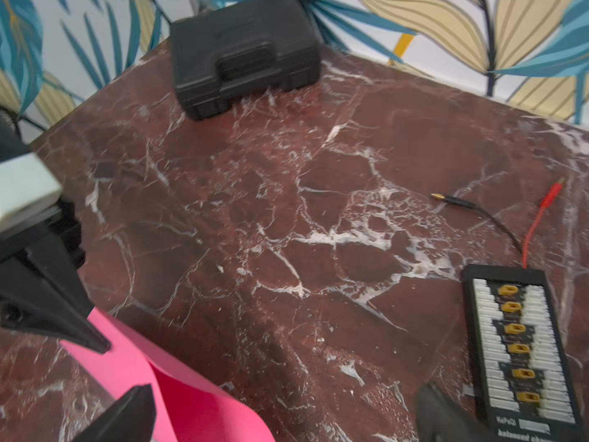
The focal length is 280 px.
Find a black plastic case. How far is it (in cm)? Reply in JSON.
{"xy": [248, 46], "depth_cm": 43.4}
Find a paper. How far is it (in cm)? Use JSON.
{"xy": [215, 436], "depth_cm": 19.9}
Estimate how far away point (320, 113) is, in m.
0.436
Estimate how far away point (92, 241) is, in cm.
39.3
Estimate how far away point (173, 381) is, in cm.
19.3
